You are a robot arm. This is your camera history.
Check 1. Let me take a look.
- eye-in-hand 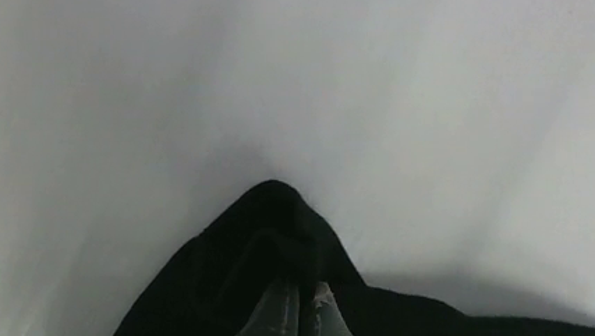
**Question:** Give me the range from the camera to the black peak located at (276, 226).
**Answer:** 15.7 cm

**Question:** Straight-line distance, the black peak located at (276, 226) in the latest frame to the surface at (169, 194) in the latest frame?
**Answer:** 2.9 cm

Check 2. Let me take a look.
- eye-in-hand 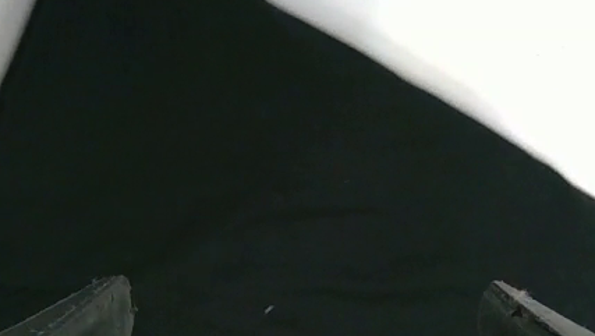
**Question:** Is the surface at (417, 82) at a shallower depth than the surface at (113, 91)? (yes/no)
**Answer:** no

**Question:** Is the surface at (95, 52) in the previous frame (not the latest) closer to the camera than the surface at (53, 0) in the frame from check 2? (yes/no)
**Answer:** yes

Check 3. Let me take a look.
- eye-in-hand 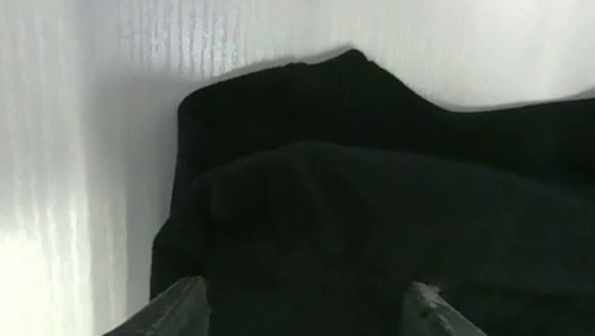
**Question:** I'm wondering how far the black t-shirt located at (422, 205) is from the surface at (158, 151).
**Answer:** 9.9 cm

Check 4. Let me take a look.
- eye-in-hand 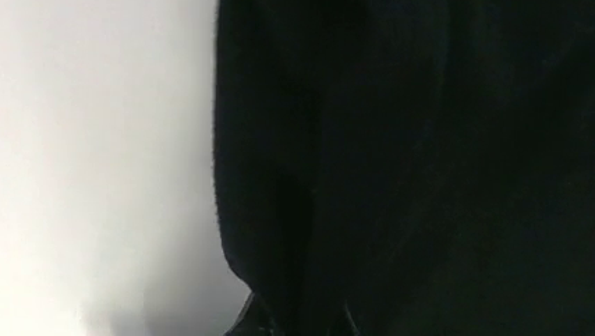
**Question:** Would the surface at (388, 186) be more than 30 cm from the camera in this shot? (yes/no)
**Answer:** no

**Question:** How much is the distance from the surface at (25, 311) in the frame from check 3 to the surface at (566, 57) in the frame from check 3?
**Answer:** 23.4 cm

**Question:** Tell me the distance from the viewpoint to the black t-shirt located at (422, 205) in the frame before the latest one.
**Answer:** 22.4 cm

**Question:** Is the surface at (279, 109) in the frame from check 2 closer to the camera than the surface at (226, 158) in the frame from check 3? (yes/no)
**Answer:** no

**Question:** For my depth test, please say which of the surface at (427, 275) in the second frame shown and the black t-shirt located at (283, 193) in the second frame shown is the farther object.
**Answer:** the surface at (427, 275) in the second frame shown

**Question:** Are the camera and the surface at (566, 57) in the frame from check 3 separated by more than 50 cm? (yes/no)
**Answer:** no

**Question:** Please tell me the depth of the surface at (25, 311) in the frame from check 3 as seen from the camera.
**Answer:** 17.6 cm

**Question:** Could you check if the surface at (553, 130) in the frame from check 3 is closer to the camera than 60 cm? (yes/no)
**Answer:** yes

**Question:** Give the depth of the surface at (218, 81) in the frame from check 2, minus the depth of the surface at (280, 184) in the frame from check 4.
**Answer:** 7.9 cm

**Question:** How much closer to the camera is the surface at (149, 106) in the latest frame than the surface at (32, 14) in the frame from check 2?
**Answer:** 2.8 cm

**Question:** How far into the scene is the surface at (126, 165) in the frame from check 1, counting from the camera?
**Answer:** 14.7 cm

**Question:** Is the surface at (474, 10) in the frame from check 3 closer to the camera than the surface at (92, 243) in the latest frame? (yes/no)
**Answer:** no

